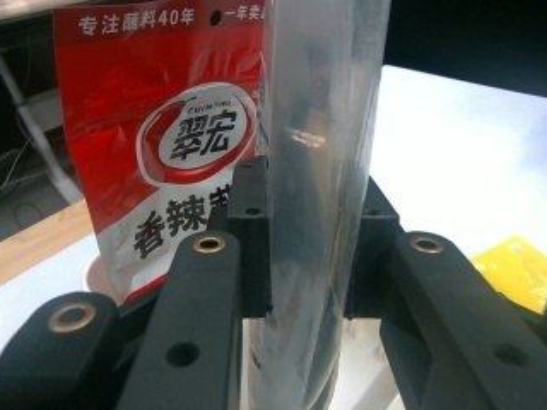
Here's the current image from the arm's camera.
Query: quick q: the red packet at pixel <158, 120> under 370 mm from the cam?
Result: yes
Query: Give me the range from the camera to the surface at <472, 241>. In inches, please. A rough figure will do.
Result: ~13 in
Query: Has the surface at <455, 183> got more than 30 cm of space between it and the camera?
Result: yes
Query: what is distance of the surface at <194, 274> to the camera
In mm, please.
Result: ~67 mm
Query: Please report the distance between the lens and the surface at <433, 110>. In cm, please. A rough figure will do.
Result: ~53 cm
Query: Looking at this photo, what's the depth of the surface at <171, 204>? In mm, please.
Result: ~225 mm
